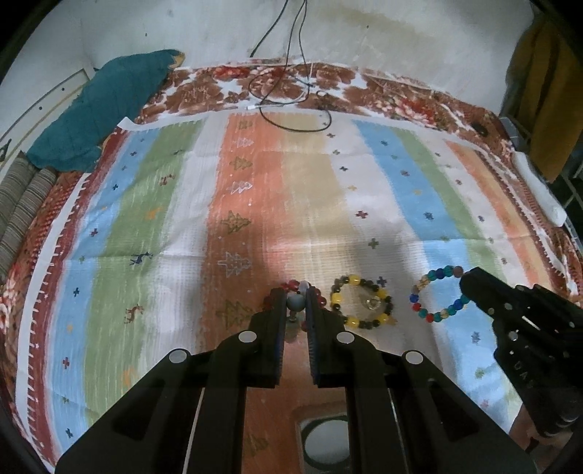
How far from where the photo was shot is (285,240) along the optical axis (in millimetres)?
300

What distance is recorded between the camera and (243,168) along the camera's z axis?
0.371 m

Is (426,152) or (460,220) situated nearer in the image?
(460,220)

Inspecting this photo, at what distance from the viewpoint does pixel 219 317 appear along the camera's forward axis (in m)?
0.230

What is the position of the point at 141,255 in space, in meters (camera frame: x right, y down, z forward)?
(-0.215, 0.021, 0.260)

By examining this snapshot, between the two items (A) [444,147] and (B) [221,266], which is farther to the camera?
(A) [444,147]

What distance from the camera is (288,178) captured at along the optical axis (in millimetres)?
367

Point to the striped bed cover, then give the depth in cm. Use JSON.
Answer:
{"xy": [430, 204], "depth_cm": 37.3}

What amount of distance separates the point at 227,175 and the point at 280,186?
0.308 feet

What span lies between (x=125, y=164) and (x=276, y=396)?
517 mm

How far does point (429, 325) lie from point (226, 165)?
1.340ft

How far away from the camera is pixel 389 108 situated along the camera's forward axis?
613 millimetres

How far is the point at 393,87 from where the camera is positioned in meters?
0.653

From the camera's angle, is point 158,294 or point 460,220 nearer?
point 158,294

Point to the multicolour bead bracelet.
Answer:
[439, 294]

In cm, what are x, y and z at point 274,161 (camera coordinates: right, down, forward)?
(-3.8, -14.3, 38.9)

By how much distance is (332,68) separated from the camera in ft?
2.113

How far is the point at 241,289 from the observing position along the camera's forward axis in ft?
0.837

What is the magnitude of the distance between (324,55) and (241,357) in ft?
3.134
